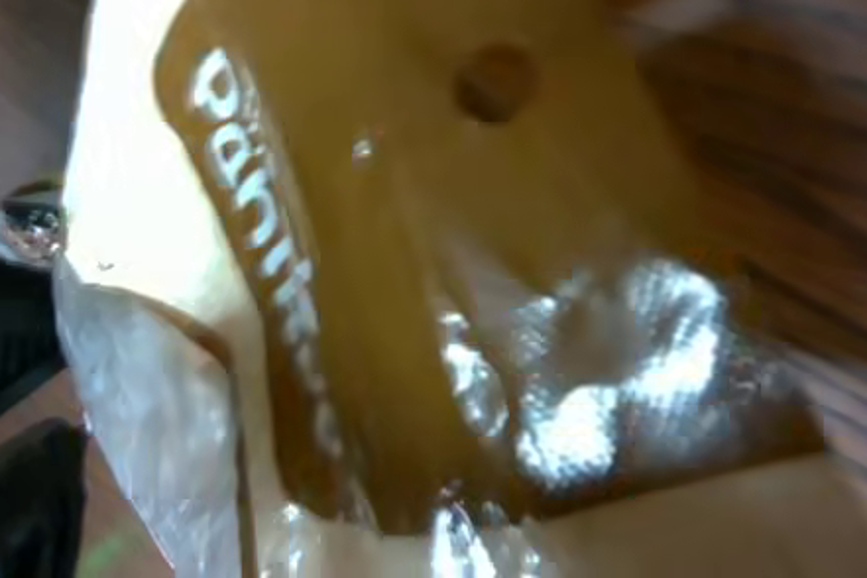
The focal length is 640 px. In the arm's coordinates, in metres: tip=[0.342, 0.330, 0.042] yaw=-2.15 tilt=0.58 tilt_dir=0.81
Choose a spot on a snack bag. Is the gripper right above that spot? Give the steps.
Snack bag: pixel (411, 113)
Going straight down, the gripper lands at: (506, 324)
Gap right in the image ~ -0.016 m
Gap up in the image ~ 0.045 m
Image right, in the arm's axes = (cos(yaw), sin(yaw)) = (cos(-2.15), sin(-2.15)) = (-0.547, -0.837)
Image up, in the arm's axes = (-sin(yaw), cos(yaw)) = (0.837, -0.547)
Move = gap right * image right + gap up * image up = -0.016 * (-0.547, -0.837) + 0.045 * (0.837, -0.547) = (0.046, -0.011) m
Goal = tip + move = (0.342, 0.330) + (0.046, -0.011) = (0.388, 0.319) m
Distance to move = sqrt(0.046**2 + (-0.011)**2) = 0.047 m
Lined up (within 0.02 m)? 0.047 >= 0.02, so no
